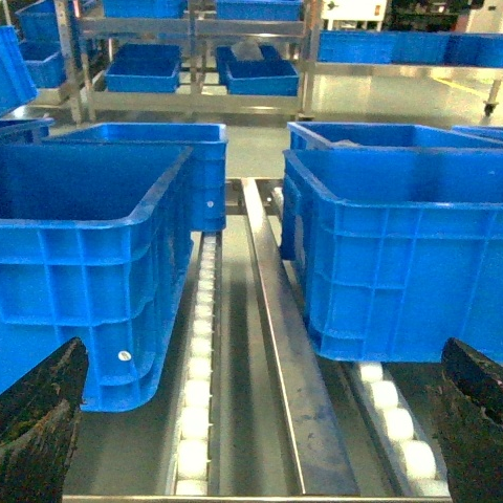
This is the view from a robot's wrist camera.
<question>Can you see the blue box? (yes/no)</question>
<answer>Yes</answer>
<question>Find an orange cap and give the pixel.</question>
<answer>No orange cap in view</answer>
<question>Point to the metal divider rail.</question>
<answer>(288, 347)</answer>
